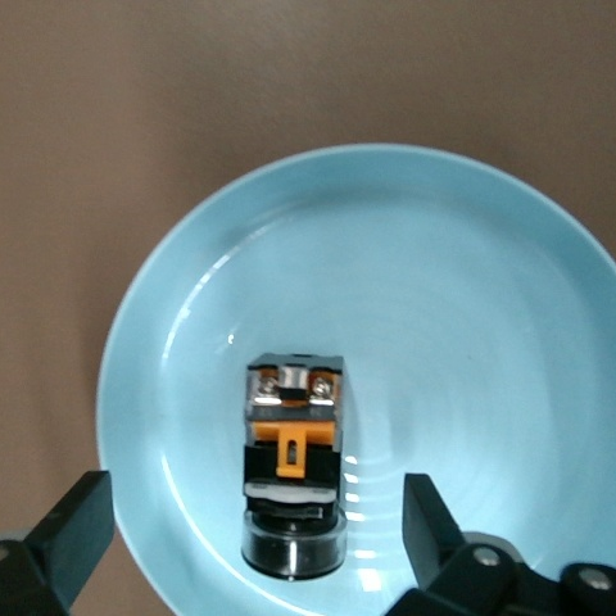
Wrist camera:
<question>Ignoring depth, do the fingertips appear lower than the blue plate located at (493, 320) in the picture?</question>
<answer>yes</answer>
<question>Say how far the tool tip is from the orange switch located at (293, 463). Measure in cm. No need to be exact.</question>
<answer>2</answer>
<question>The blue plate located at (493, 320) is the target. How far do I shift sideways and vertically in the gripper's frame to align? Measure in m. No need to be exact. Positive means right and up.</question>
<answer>(0.08, 0.06)</answer>
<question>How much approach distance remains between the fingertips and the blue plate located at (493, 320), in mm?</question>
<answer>13</answer>
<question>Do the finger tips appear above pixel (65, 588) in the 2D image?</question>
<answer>yes</answer>
